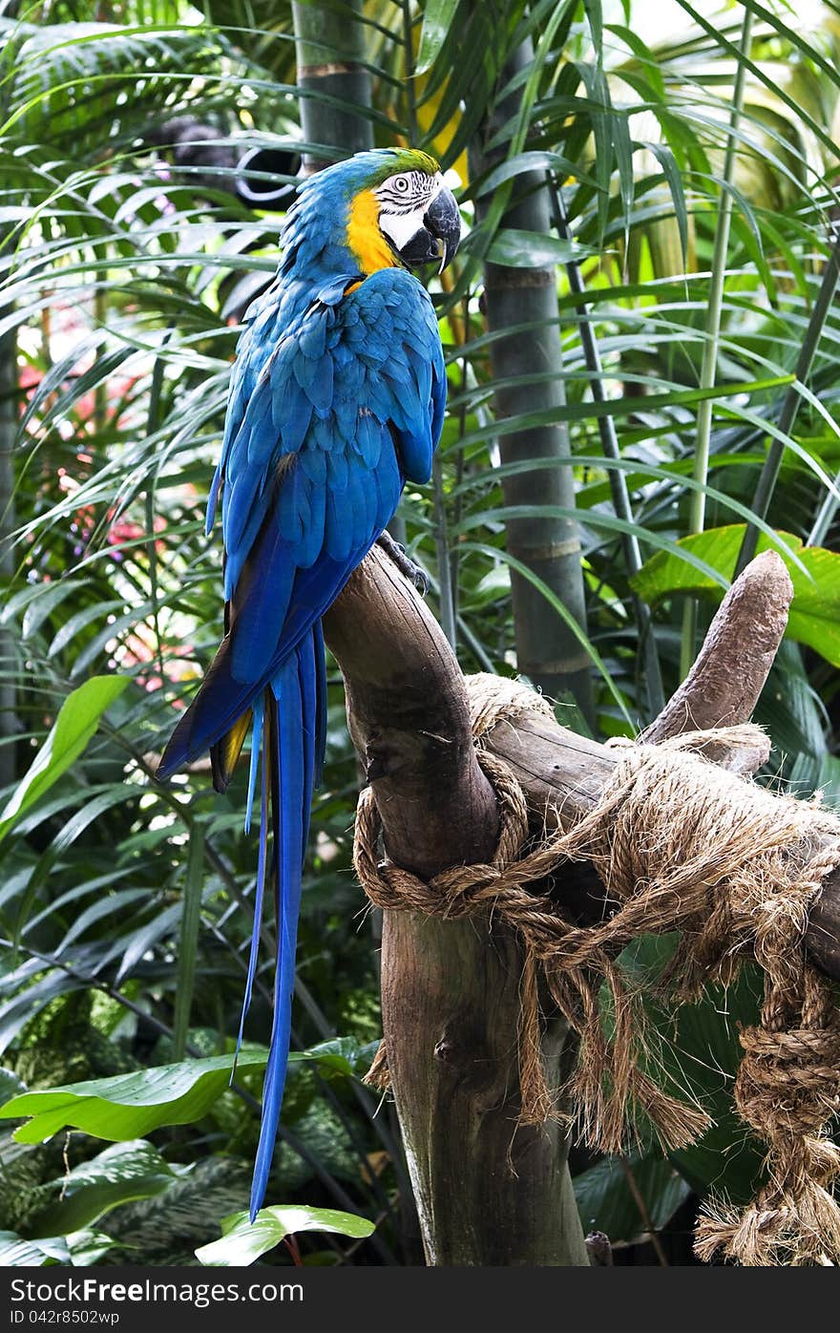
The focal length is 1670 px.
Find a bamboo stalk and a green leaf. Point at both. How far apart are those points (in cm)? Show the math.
Bamboo stalk: pixel (535, 444), depth: about 172.0 cm
Green leaf: pixel (275, 1231), depth: about 132.0 cm
Difference in the image plane: about 71.5 cm
Depth difference = 172.0 - 132.0 = 40.0 cm
Distance = sqrt(difference in the image plane^2 + depth difference^2) = sqrt(71.5^2 + 40.0^2) = 81.9 cm
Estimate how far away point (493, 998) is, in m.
1.381
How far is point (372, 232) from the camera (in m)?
1.385
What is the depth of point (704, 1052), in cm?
153.4
